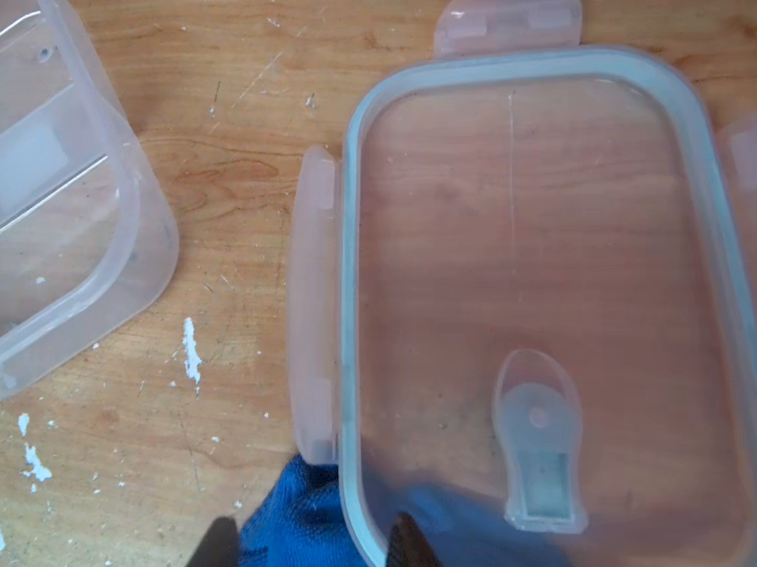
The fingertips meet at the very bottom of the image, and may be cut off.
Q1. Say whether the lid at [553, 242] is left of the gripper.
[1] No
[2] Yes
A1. [1] No

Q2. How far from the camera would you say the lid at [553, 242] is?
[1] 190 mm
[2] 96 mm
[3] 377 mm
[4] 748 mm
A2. [1] 190 mm

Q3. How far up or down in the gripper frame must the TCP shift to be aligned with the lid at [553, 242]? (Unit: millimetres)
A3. up: 19 mm

